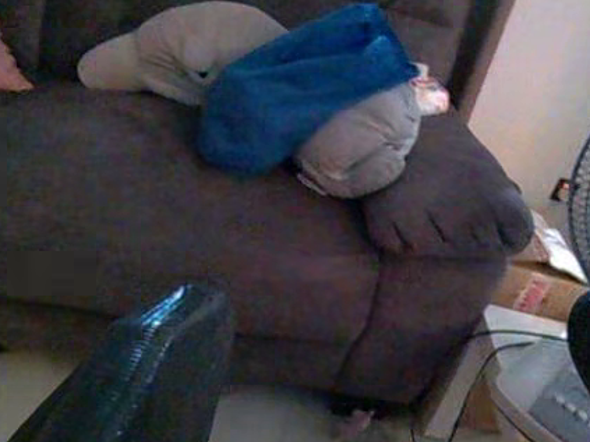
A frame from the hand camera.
The cloth near (278,92) length? Tell me briefly.
Answer:
close to 37.5cm
How far is the sofa armrest near (452,204) from me, looking through this camera? Tell me briefly.
Answer:
87.7cm from the camera.
